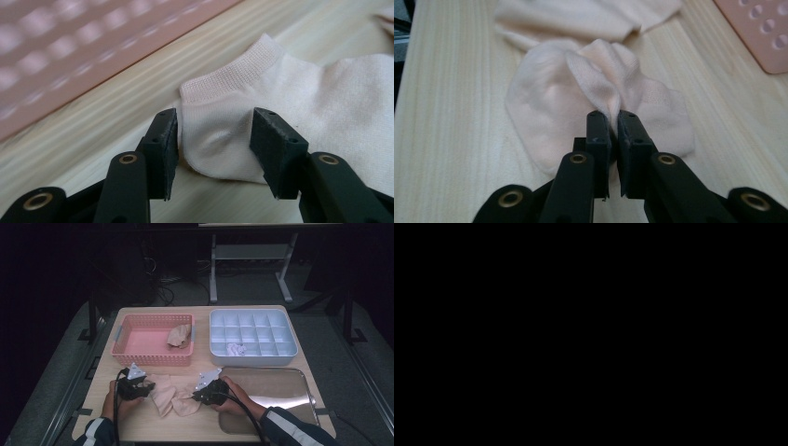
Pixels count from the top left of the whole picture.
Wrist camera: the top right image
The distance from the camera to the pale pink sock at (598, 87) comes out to 11.5 cm.
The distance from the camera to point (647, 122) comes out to 11.8 cm.
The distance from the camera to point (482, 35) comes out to 16.4 cm.
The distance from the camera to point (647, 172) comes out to 7.2 cm.
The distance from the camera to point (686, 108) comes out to 12.6 cm.
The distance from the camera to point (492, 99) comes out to 13.8 cm.
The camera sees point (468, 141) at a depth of 12.5 cm.
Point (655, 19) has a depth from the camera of 17.6 cm.
